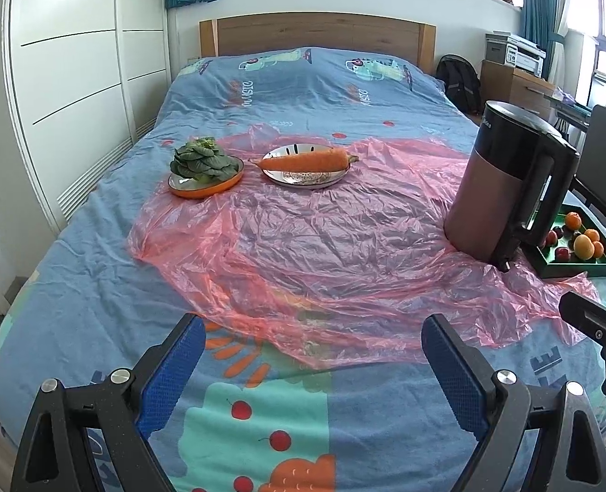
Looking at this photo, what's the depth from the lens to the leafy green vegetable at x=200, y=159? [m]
It's roughly 0.531 m from the lens.
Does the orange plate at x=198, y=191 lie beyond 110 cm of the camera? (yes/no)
No.
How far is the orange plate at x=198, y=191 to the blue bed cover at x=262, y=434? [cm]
My estimate is 44.4 cm.
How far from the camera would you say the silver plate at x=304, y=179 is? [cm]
It's about 57.3 cm away.
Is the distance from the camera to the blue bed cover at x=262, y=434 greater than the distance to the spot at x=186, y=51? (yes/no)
No.
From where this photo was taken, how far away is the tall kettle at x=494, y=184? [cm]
Depth: 32.8 cm.
